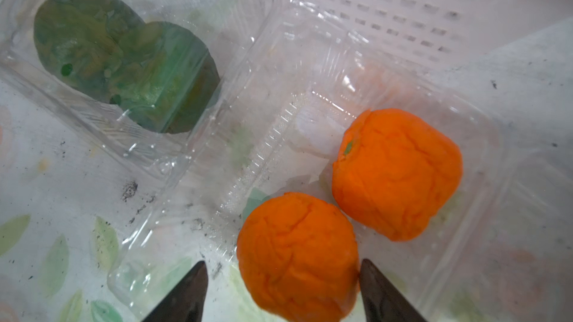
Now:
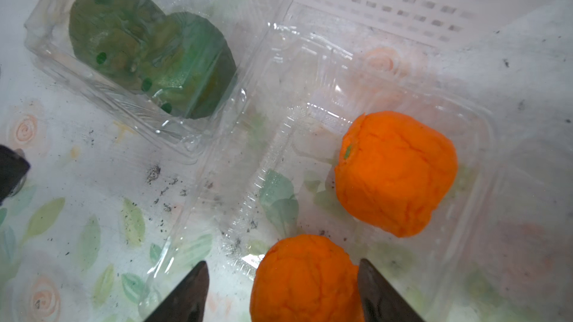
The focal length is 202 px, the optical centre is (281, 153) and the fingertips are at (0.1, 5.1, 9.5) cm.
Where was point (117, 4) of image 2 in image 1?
[89, 9]
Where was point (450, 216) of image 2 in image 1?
[443, 235]
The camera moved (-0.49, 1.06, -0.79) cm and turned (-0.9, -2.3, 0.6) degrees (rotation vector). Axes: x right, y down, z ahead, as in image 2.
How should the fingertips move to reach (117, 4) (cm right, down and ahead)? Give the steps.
In image 1: (89, 9)
Lens distortion: small
With the camera's turn undone = (89, 9) rotated by (0.9, 2.3, -0.6) degrees = (100, 11)
Disparity in x = 100 − 117 = -17 px
Pixels from centre = 100 − 281 = -181 px
Depth = (focal length × move right − pixels from centre × move ahead) / disparity = (202 × (-0.49) − (-181) × (-0.79)) / (-17) = (-98.98 − 142.99) / (-17) = -241.97 / (-17) = 14.2 cm
Right of the camera ≈ -11.6 cm
Down from the camera ≈ -9.8 cm
From the fingertips = (right, down, depth) − fingertips = (-11.6, -9.8, 14.2) − (0.1, 5.1, 9.5) = (-11.7, -14.9, 4.7) cm
Between the fingers? no
